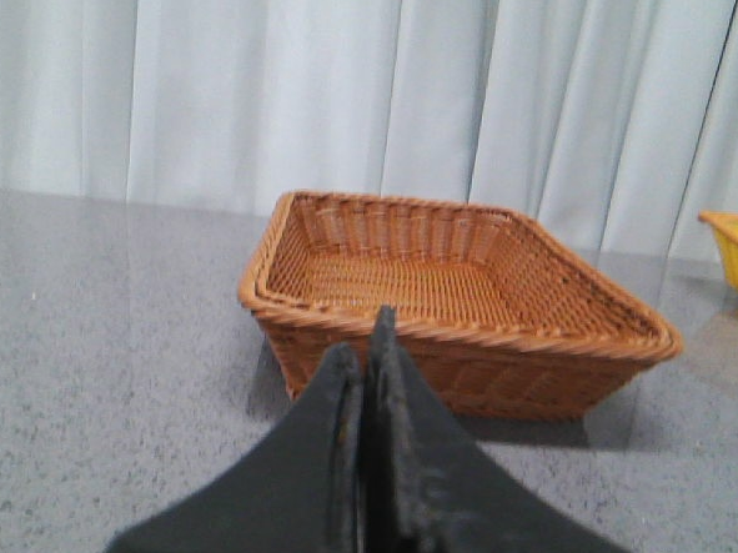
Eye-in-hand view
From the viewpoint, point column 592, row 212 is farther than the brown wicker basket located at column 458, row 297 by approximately 12 inches.
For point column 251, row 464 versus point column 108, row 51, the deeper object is point column 108, row 51.
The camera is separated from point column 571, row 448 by 13 inches.
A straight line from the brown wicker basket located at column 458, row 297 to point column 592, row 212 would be 15 inches long.
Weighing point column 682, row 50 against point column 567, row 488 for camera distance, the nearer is point column 567, row 488.
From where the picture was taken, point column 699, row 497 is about 12 inches away.
